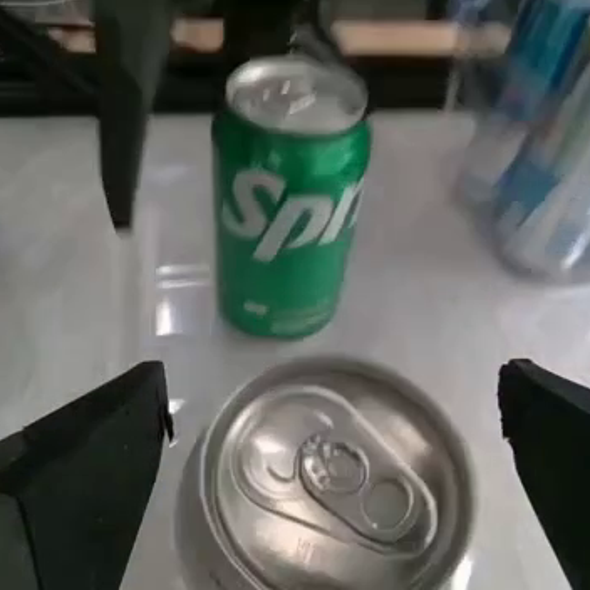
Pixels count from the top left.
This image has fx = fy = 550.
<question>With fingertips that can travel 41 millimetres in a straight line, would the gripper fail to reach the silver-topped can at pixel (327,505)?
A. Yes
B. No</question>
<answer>B</answer>
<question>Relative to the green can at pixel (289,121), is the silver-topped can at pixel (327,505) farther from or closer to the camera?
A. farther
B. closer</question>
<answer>B</answer>
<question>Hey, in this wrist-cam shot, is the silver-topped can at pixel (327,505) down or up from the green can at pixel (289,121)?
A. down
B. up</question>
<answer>A</answer>
